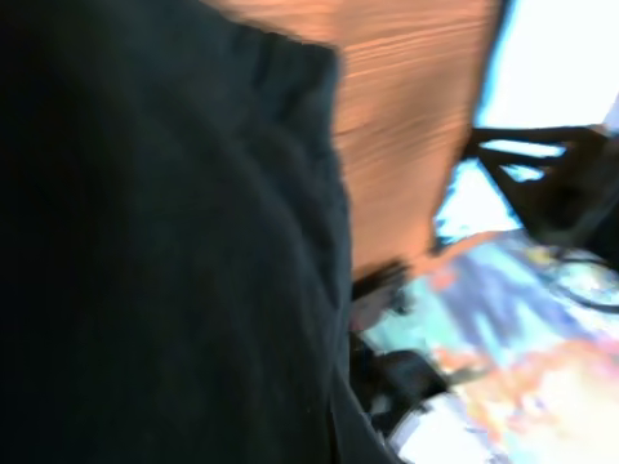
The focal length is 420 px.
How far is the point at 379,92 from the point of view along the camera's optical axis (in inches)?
15.51

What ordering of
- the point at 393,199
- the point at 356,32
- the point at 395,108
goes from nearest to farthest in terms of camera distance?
1. the point at 356,32
2. the point at 395,108
3. the point at 393,199

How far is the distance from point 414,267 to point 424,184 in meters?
0.137

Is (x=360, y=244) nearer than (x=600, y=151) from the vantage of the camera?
No

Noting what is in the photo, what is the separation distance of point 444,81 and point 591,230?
0.235 metres

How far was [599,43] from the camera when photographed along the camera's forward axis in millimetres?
534

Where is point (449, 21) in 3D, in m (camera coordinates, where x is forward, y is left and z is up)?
(0.400, -0.134, 0.202)

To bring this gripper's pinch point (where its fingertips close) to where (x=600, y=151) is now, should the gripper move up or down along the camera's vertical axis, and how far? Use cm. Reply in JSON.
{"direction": "up", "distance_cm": 8.5}

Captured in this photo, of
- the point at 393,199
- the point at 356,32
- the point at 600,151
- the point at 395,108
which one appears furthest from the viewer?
the point at 393,199

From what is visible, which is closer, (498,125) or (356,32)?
(356,32)

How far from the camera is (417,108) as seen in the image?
0.436 m

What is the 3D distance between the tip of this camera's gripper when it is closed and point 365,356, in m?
0.337

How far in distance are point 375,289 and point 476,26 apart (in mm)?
316

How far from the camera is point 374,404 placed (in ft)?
1.269

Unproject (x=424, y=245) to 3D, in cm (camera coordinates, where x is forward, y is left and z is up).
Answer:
(58.6, -16.0, -1.9)

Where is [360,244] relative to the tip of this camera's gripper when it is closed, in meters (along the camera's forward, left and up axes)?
(0.401, -0.062, 0.020)

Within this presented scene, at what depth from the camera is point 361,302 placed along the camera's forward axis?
0.531 m

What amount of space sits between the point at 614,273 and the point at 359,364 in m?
0.228

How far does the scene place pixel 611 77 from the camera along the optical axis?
591 mm

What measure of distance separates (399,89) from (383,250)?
203 mm

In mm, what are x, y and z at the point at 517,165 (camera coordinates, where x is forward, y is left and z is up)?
(313, -155, 50)

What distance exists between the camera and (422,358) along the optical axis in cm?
43.4

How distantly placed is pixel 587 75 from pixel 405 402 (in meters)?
0.498

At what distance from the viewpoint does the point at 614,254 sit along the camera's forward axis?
0.262 meters

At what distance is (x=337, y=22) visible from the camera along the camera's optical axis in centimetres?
33.0
